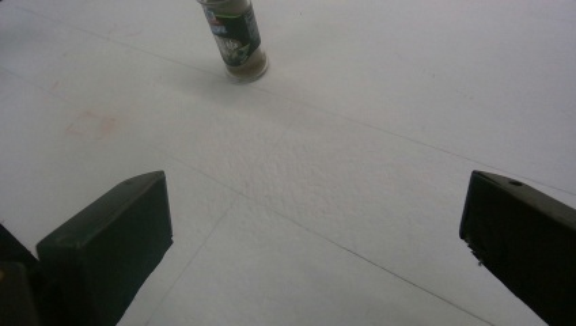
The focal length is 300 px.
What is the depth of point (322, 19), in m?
0.307
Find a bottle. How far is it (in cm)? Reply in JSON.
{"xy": [231, 16], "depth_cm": 21.8}
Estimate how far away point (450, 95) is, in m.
0.229
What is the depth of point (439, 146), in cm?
20.6
